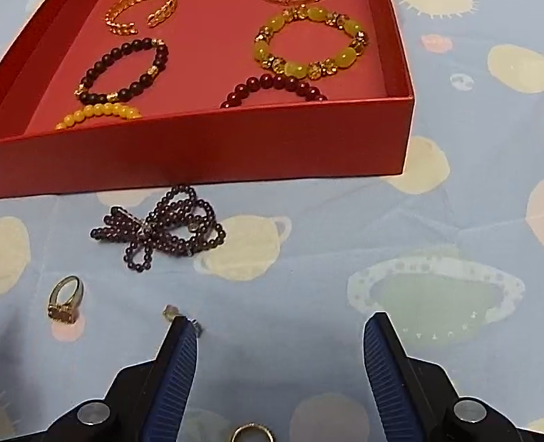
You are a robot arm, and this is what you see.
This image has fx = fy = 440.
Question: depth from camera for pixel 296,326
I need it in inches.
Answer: 6.8

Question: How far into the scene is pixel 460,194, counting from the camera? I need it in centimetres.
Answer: 18.9

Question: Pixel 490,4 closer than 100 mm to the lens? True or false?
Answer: false

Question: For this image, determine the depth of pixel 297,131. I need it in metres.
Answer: 0.176

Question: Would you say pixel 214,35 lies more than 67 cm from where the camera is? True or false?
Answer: false

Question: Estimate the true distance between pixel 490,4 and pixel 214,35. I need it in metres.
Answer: 0.197

